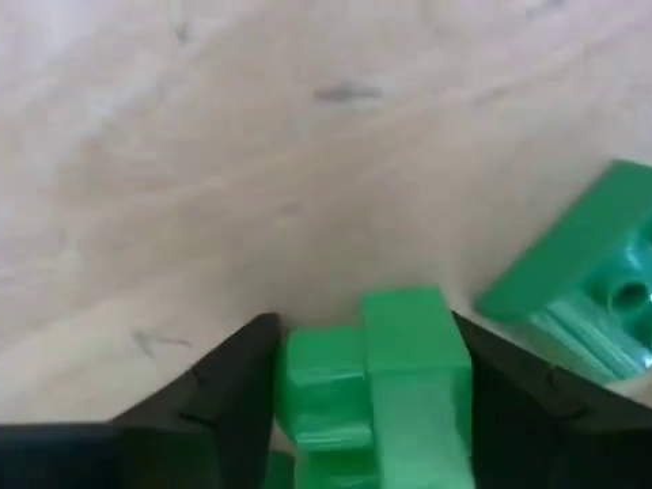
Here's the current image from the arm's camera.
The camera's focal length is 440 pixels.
What is the depth value of the surface at <613, 307> (centimeters)? Leave out the unit.
8.8

Which is closest to the camera between the surface at <488, 275> and the surface at <105, 63>?
surface at <105, 63>

Compute the depth of the surface at <141, 228> in camera coordinates. Report lengths in centimeters. Leave out the unit.
9.1

Tell me how far into the scene the green brick at <379, 387> sits, measured from the camera. Report lengths in centimeters. Leave out the unit.
7.5

I need the actual distance from the surface at <268, 40> to the green brick at <379, 387>, not the on-screen one. Report lengths in centimeters. Leave out the unit.
6.6

how far is the surface at <117, 91> from the surface at <141, 228> in real life
Report lengths in centimeters. Leave out the unit.
2.7

The surface at <376, 406> — depth (centimeters)? Leave out the unit.
7.6

please estimate depth for the surface at <117, 91>
Report lengths in centimeters. Leave out the unit.
8.2

